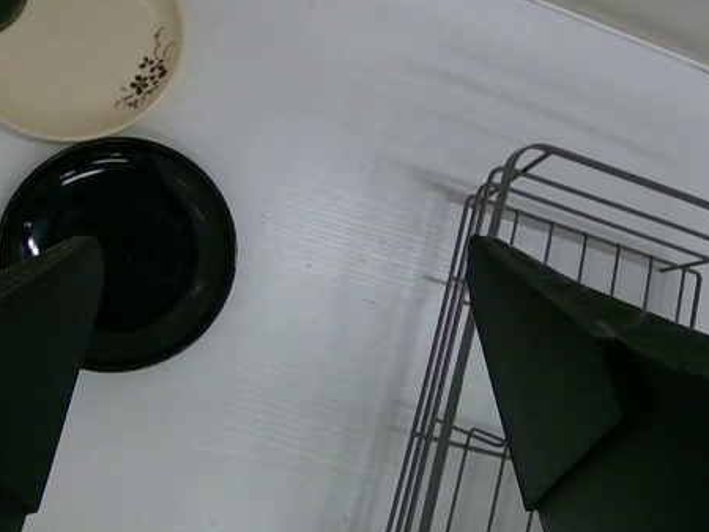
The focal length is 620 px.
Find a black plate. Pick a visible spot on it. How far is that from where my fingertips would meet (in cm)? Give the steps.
Where the fingertips would meet: pixel (279, 249), depth ≈ 14.9 cm
Black plate: pixel (134, 244), depth ≈ 40.5 cm
Forward = object depth - fingertip depth = 40.5 - 14.9 = 25.6 cm
Right of the fingertips ≈ -10.5 cm
Down from the fingertips ≈ 2.5 cm
Straight-line distance = √(forward² + right² + down²) = √(25.6² + (-10.5)² + 2.5²) = 27.8 cm
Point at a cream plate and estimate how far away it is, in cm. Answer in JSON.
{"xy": [63, 32], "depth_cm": 41.9}
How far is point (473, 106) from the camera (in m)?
0.484
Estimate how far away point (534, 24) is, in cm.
50.8
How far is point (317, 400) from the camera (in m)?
0.425
